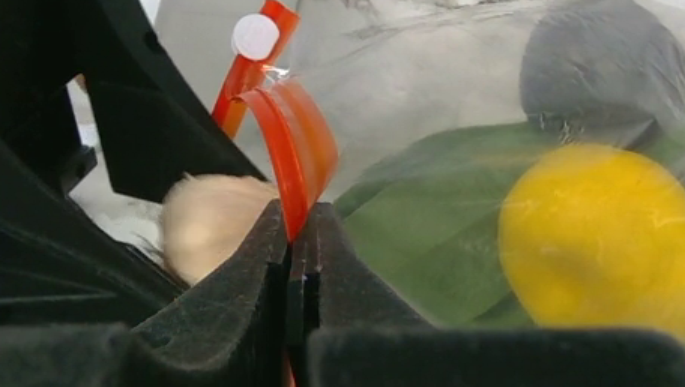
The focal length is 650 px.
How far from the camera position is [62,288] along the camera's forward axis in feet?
0.583

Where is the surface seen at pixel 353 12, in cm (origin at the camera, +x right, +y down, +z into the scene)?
(0.8, -12.7, 44.8)

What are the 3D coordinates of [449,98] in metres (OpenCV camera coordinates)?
(0.065, -0.058, 0.392)

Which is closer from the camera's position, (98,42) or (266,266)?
(266,266)

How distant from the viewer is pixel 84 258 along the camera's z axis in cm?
16.7

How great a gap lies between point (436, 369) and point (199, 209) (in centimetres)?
17.3

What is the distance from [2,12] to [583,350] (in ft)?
0.630

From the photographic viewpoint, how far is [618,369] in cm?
3.4

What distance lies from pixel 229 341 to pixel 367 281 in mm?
29

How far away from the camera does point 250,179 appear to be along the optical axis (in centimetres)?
21.4

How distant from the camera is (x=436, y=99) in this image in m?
0.397

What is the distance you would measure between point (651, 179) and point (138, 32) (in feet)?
0.577

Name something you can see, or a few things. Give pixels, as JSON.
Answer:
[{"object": "red-orange zipper", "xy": [298, 150]}]

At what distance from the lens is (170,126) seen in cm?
21.4

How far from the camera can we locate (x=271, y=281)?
0.096 meters

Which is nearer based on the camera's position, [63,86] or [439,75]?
[63,86]

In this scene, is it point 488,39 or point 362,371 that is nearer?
point 362,371

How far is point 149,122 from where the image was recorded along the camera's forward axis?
0.216m
